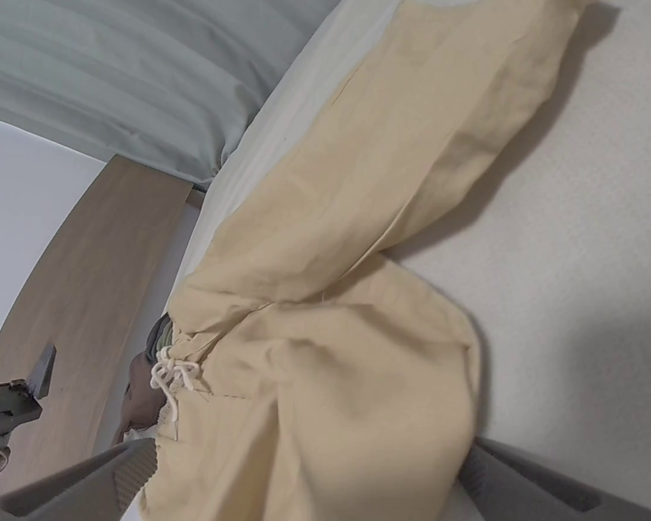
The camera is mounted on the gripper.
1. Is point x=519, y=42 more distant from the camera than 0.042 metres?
yes
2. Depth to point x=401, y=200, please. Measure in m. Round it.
0.10 metres
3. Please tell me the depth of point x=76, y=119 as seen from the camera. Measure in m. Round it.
1.00 metres
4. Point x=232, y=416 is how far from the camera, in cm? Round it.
20 centimetres
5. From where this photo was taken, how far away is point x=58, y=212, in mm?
934 millimetres
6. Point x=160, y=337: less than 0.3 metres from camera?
no
